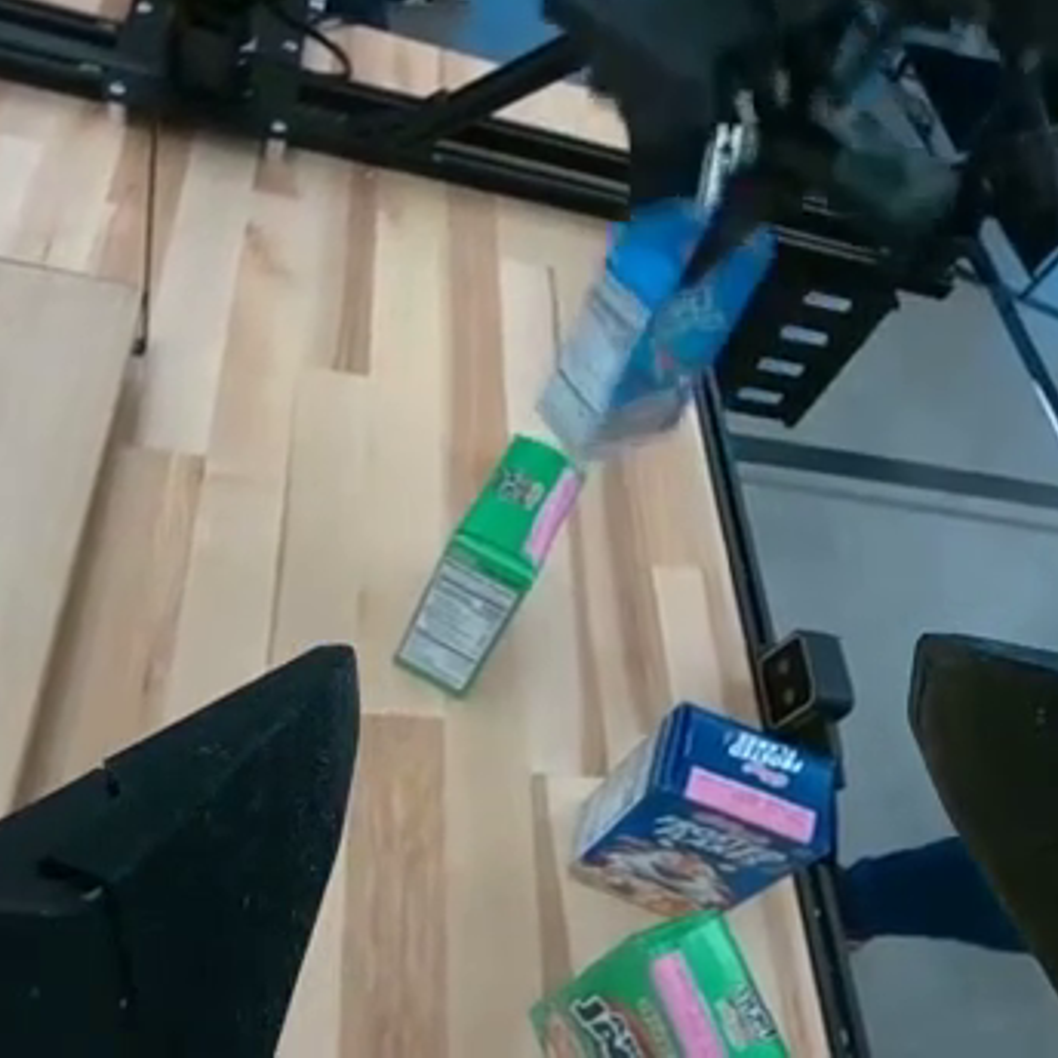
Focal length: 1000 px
**Question:** is the green cereal box located at <487, 567> more than 2 centimetres across
**Answer:** yep

**Question:** Relative to the photo, should the blue box located at <705, 816> be pushed down or up so it arrives at the green cereal box located at <487, 567>?
**Answer:** up

**Question:** The blue box located at <705, 816> is fixed in place; which horizontal direction should the green cereal box located at <487, 567> be shifted to reach it?
**Answer:** right

